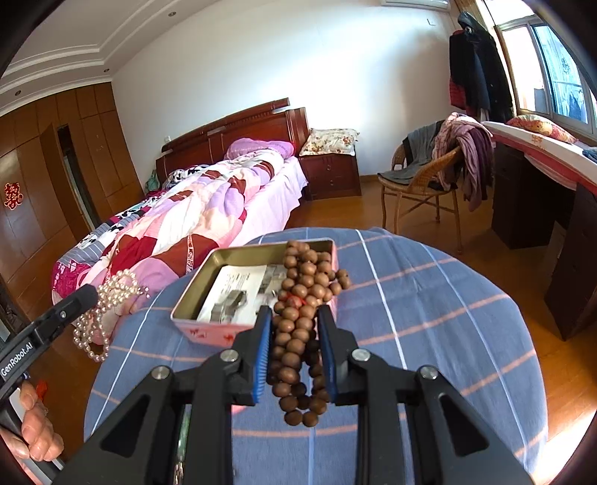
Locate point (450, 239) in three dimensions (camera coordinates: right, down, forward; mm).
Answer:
(1019, -99, 1208)

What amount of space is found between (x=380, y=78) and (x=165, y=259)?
2410mm

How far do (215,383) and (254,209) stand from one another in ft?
3.658

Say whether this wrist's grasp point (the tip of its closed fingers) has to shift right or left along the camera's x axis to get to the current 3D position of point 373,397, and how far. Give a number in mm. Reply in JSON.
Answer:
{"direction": "right", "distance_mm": 23}

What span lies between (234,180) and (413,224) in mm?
1212

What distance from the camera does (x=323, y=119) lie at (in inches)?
80.08

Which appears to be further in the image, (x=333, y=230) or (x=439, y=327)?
(x=333, y=230)

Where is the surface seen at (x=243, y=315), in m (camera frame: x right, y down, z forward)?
(-0.064, 0.080, 0.293)

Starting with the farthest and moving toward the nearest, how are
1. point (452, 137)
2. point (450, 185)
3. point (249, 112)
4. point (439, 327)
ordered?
point (249, 112), point (450, 185), point (452, 137), point (439, 327)

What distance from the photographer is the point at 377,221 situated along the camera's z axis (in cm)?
161.4

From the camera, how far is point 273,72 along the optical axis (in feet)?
6.000

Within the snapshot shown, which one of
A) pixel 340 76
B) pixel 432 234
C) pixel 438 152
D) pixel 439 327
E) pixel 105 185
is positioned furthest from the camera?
pixel 105 185

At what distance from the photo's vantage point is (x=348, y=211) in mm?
1853

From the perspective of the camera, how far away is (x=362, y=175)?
7.473 feet

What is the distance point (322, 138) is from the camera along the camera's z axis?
6.190 feet

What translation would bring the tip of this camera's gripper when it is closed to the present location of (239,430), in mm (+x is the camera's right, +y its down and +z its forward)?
(-50, 128, 35)

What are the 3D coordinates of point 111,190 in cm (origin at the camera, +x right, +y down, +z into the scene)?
(-254.5, -91.4, 239.0)

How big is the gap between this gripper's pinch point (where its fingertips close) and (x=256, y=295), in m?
0.197

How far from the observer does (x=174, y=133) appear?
2.391 meters

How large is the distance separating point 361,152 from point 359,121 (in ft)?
1.107

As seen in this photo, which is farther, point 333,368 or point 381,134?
point 381,134

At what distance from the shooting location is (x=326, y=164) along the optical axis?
194.8cm

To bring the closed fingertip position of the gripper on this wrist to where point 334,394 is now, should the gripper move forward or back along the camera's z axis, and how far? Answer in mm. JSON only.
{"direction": "back", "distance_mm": 65}

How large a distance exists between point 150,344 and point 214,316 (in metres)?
0.128

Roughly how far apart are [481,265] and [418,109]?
1.730 meters

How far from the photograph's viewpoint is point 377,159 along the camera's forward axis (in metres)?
2.144

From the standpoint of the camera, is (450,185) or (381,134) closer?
(450,185)
